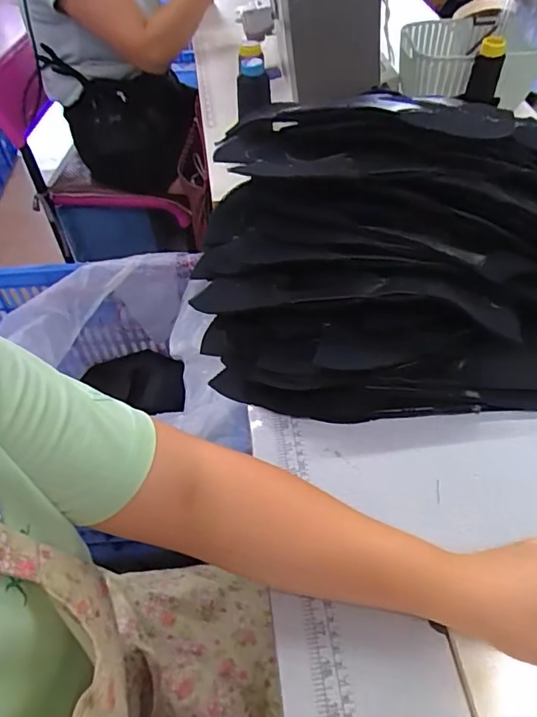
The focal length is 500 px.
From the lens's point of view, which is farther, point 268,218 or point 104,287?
point 104,287

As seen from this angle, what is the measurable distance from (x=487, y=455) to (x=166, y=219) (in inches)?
37.69

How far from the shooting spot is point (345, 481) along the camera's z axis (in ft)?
1.479

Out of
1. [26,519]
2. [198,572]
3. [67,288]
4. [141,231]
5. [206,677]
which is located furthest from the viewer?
[141,231]

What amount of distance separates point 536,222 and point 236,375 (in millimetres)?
315

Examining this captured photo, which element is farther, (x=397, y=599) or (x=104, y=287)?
(x=104, y=287)

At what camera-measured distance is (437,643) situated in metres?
0.361

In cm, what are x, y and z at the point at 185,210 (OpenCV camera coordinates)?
(-19.2, -34.4, 116.4)

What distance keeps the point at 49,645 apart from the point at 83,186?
43.02 inches

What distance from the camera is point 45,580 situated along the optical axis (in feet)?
0.957

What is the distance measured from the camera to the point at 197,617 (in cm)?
54.7

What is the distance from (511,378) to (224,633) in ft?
1.338

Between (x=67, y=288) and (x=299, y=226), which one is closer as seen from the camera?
(x=299, y=226)

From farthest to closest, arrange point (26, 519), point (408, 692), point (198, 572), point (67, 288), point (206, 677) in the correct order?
1. point (67, 288)
2. point (198, 572)
3. point (206, 677)
4. point (408, 692)
5. point (26, 519)

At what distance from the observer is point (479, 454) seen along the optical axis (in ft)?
1.487

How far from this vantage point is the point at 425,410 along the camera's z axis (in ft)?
1.553

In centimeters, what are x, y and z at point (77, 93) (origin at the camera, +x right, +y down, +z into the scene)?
(-39.2, -54.5, 103.2)

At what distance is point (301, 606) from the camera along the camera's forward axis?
0.384 m

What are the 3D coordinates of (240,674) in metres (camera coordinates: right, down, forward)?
(-0.029, 0.337, 0.535)

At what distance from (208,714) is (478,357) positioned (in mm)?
439

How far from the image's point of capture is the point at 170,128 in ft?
3.426

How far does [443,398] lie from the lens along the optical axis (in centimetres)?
47.3

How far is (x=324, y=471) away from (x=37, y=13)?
0.962 meters
